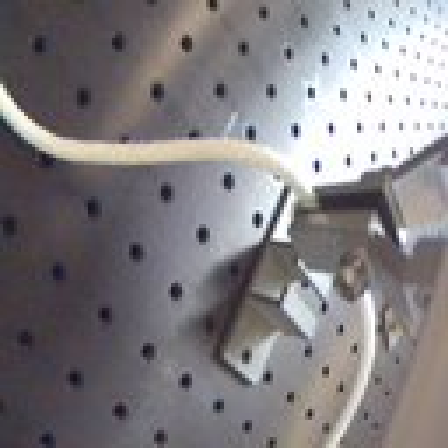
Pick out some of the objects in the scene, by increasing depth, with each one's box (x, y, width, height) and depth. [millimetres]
1. white cable: [0, 84, 315, 122], 127 mm
2. metal bracket: [220, 242, 98, 143], 173 mm
3. metal bracket: [382, 304, 20, 46], 290 mm

